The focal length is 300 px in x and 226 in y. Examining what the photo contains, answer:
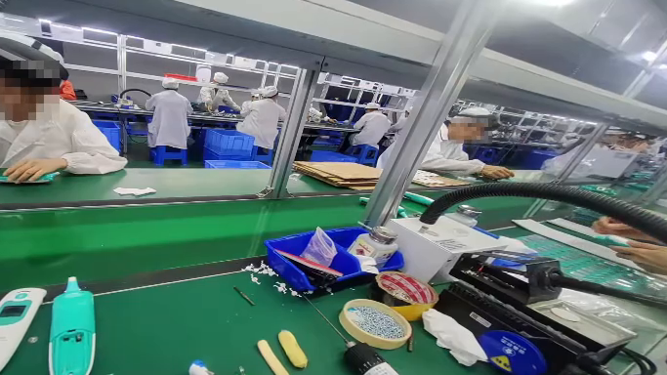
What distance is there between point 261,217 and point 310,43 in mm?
589

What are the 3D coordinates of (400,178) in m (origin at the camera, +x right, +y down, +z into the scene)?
(0.111, -0.020, 0.607)

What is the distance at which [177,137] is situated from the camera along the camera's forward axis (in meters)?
2.934

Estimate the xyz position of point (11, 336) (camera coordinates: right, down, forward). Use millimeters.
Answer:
(-315, 200, 209)

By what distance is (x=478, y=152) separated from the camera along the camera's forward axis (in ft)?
29.466

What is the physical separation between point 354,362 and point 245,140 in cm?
321.7

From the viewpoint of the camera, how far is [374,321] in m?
0.430

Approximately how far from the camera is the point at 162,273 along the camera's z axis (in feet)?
1.294

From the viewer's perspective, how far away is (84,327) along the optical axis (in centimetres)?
24.6

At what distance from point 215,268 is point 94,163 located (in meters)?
0.622

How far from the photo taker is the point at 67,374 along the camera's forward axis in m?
0.196

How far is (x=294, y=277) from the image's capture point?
47.0 centimetres

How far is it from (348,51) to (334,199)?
0.542 m

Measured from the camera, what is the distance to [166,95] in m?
2.774

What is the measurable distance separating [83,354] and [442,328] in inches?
17.04

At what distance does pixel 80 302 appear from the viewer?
0.886 feet

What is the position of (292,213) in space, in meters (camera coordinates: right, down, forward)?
(-0.127, 0.106, 0.964)
